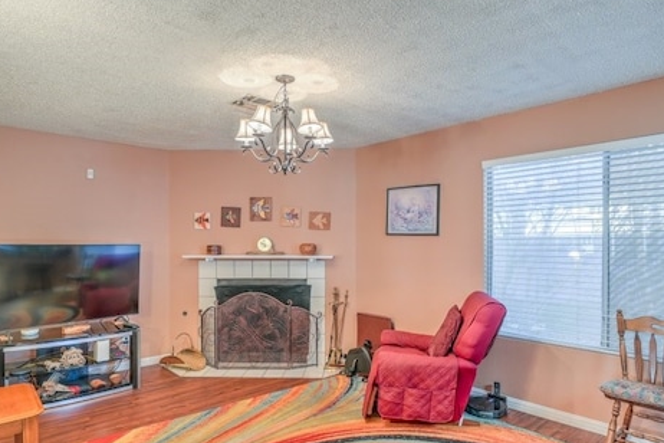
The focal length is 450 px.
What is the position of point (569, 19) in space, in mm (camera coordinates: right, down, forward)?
(1155, -974, 2234)

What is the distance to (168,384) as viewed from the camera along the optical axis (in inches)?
167

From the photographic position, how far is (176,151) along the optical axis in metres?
5.17

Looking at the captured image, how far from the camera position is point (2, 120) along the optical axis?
3944 mm

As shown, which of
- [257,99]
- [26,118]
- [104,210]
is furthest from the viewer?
[104,210]

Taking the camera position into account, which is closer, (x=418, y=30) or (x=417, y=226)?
(x=418, y=30)

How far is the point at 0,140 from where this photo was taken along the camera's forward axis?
412cm

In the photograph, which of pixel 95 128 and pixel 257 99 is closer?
pixel 257 99

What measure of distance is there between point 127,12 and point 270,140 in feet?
8.32

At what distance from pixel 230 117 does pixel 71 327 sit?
8.19ft

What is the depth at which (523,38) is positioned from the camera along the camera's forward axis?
242cm

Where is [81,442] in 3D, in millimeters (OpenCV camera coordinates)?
(-1723, 1519, 2986)

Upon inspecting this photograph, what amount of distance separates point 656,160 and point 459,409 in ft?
7.12

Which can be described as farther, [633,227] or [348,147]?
[348,147]

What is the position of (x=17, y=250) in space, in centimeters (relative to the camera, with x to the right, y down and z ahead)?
(-273, 26, 389)

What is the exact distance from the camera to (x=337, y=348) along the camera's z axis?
503 centimetres

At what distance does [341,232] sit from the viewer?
5.16 m

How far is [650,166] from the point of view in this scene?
9.98 ft

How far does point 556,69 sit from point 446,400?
2312 millimetres

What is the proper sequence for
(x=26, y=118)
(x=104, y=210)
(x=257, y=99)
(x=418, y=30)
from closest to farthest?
(x=418, y=30)
(x=257, y=99)
(x=26, y=118)
(x=104, y=210)

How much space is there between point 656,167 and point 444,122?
167 cm

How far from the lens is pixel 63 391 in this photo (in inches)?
149

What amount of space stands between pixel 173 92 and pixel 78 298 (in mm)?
2269
